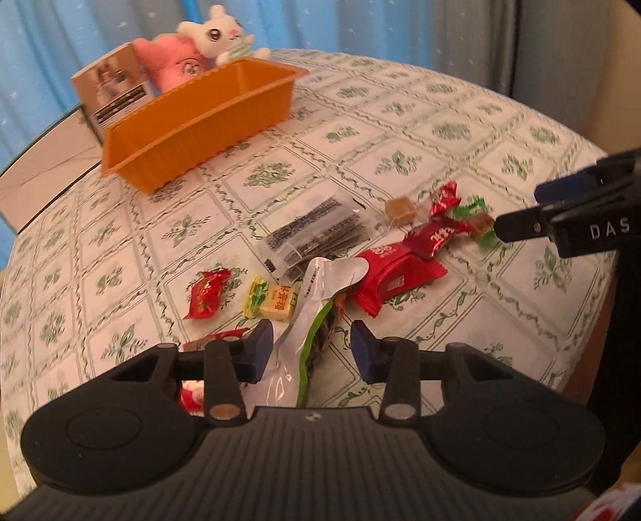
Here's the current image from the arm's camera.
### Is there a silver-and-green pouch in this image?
yes

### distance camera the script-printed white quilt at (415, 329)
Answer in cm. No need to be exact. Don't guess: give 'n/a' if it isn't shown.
n/a

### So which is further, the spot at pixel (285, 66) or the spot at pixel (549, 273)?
spot at pixel (285, 66)

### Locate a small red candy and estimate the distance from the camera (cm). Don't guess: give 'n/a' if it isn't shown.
(206, 293), 20 centimetres

